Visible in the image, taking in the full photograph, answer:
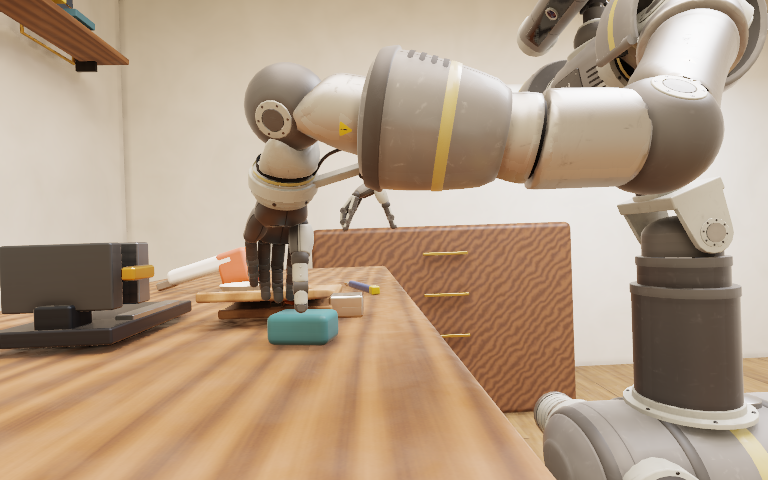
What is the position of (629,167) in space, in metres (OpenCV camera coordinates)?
(0.188, -0.055, 0.333)

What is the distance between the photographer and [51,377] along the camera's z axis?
1.266ft

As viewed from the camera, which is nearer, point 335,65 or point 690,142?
point 690,142

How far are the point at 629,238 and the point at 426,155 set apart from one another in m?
3.066

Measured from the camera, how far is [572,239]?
2910 mm

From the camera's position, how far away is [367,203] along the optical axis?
284.7 cm

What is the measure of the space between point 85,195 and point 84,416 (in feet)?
8.372

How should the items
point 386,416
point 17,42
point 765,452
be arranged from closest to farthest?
1. point 386,416
2. point 765,452
3. point 17,42

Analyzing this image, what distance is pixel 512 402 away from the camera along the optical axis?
216.1 centimetres

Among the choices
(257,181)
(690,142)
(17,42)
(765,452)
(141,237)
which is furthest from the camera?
(141,237)

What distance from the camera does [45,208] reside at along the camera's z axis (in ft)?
6.807

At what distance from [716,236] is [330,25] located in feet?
8.854

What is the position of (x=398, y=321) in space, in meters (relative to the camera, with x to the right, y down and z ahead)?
(0.020, 0.111, 0.592)

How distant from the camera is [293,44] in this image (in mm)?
2824

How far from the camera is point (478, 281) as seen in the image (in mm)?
2153

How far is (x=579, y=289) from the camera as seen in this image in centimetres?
291.2

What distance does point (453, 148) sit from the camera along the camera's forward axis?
0.320 metres

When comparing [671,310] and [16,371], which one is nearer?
[16,371]

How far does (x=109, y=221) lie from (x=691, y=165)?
9.630ft

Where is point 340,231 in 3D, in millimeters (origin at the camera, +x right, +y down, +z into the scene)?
(-212, -41, 2127)

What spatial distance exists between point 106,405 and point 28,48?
2.430 m

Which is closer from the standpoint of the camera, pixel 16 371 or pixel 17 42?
pixel 16 371

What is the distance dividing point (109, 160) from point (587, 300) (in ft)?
10.330
